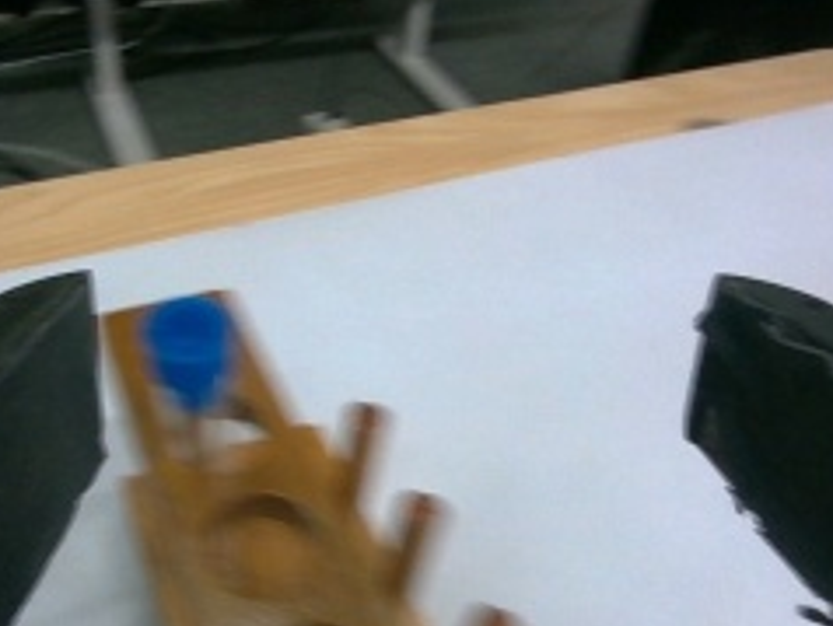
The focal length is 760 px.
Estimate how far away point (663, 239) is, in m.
0.386
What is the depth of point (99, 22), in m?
1.559
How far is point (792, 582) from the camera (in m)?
0.246
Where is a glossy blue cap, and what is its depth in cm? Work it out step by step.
Location: (190, 347)
Edges: (190, 299), (190, 414)
Size in the image = 414 - 299 = 115 px
True size ~ 2.2 cm
Depth = focal length * true size / size in the image = 760 * 2.2 / 115 = 14.5 cm
